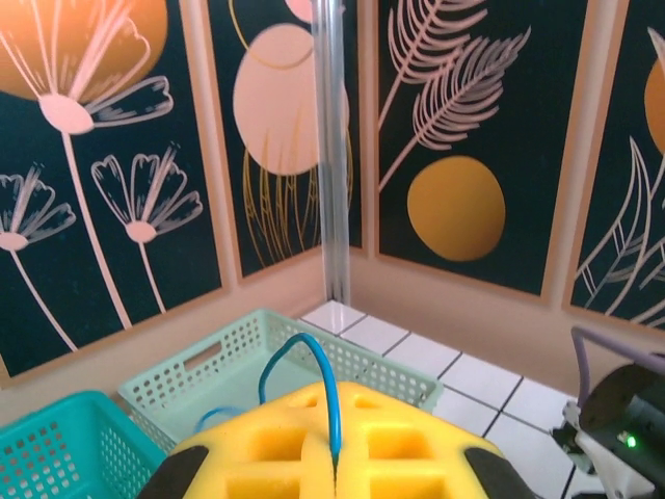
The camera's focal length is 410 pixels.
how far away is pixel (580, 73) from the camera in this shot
514 mm
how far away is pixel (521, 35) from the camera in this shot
546 mm
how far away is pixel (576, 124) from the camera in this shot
535 mm
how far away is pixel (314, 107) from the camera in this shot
773 mm
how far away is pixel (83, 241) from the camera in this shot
525 mm
